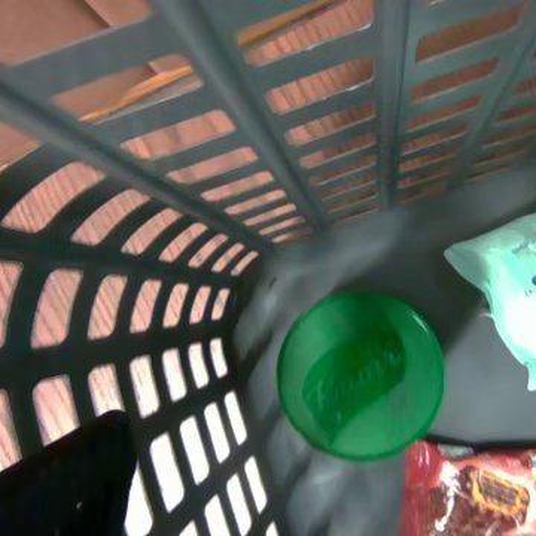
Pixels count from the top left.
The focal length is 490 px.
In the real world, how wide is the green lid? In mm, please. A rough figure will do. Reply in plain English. The green lid is approximately 62 mm in width.
